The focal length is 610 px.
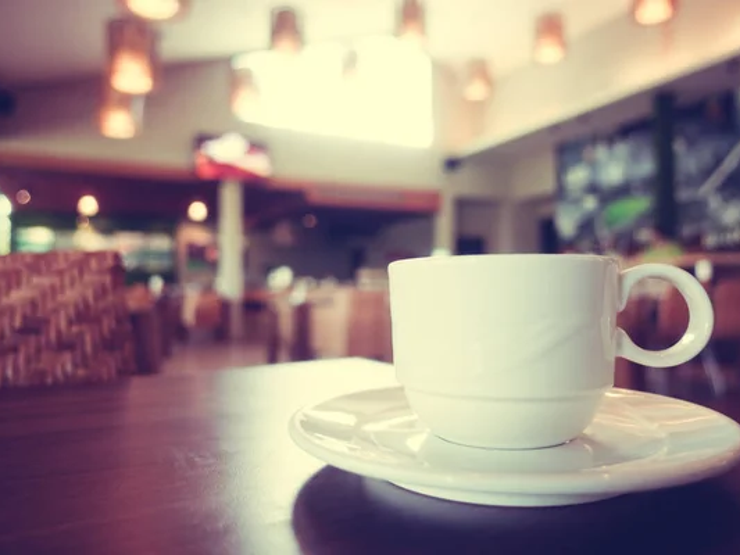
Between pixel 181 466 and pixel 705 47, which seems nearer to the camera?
pixel 181 466

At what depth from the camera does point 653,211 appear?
280 inches

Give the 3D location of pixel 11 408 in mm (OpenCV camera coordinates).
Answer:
(-399, 146, 692)

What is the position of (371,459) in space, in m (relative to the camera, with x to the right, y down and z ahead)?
(0.00, 0.11, 0.36)

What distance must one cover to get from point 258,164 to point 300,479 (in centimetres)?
872

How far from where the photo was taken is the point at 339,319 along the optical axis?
479 centimetres

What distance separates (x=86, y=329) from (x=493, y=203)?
1008 cm

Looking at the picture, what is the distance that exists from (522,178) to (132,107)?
6.50 meters

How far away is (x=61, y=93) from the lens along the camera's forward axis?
7.90 m

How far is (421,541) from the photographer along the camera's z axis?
1.01 ft

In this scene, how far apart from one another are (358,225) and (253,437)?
40.9ft

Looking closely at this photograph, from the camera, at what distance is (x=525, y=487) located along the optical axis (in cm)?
31

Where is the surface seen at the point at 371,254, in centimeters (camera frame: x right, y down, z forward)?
(3, -51, 1371)

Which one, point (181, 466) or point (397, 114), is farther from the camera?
point (397, 114)

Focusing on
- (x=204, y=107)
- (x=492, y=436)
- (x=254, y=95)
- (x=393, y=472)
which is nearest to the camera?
(x=393, y=472)

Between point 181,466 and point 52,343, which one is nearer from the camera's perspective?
point 181,466

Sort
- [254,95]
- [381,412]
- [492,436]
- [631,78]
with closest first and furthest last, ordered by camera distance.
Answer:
1. [492,436]
2. [381,412]
3. [254,95]
4. [631,78]

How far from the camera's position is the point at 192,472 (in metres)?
0.43

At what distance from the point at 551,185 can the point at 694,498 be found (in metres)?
9.61

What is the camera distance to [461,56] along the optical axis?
30.5 feet

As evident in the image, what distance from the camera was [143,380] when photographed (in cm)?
91

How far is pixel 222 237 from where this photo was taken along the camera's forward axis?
8837 millimetres

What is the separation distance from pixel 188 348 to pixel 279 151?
3.17 m
